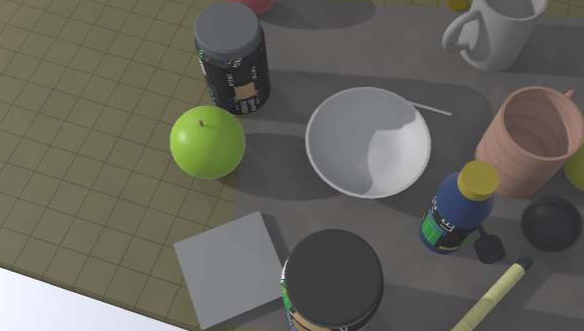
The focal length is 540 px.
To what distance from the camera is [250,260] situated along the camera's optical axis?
1.712 ft

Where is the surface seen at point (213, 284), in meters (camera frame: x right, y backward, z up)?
(-0.074, -0.513, -0.112)

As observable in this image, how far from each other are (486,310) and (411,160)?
6.50 inches

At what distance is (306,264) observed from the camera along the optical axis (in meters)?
0.380

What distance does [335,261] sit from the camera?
38.0cm

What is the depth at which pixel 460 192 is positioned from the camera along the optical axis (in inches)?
16.82

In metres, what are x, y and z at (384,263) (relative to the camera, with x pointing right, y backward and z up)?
(0.091, -0.523, -0.096)

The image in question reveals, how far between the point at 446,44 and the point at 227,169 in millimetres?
274

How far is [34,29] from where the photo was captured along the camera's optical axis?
2.159 ft

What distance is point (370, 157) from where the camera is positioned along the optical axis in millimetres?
569

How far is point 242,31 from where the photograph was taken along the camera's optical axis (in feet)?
1.669

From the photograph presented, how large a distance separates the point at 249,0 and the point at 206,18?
113 mm

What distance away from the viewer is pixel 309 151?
542 mm

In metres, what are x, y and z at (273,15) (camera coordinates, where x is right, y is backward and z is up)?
(-0.022, -0.659, 0.180)

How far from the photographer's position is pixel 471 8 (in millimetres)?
582
